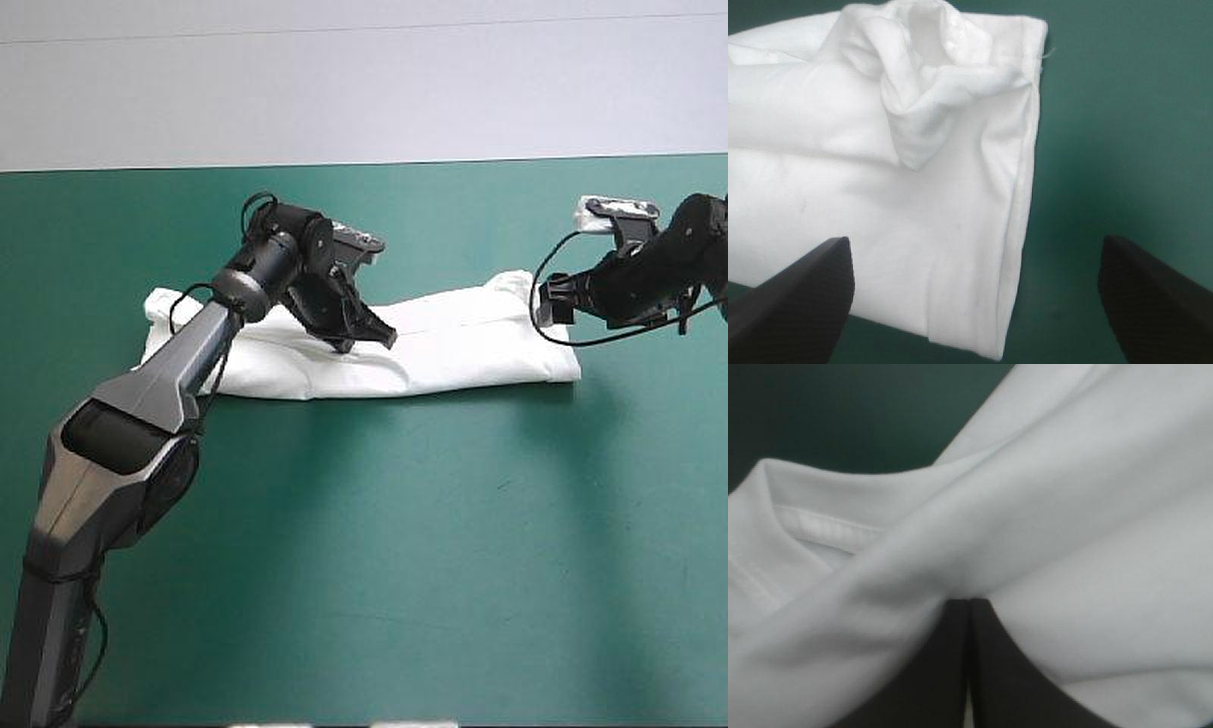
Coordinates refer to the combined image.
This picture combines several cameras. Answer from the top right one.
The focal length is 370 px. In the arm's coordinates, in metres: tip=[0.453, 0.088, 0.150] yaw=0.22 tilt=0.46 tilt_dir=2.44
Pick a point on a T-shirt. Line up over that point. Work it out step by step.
T-shirt: pixel (842, 167)
Spot straight below the gripper: (1008, 231)
Error right in the image ≈ -0.093 m
Error up in the image ≈ 0.028 m
Image right, in the arm's axes = (cos(yaw), sin(yaw)) = (cos(0.22), sin(0.22)) = (0.976, 0.218)
Image up, in the arm's axes = (-sin(yaw), cos(yaw)) = (-0.218, 0.976)
Move = error right × image right + error up × image up = -0.093 × (0.976, 0.218) + 0.028 × (-0.218, 0.976) = (-0.097, 0.007) m
New position = tip + move = (0.453, 0.088) + (-0.097, 0.007) = (0.356, 0.095) m
Length of the move = √((-0.097)² + 0.007²) = 0.097 m
Lined up before moving (within 0.02 m)? 0.097 ≥ 0.02, so no
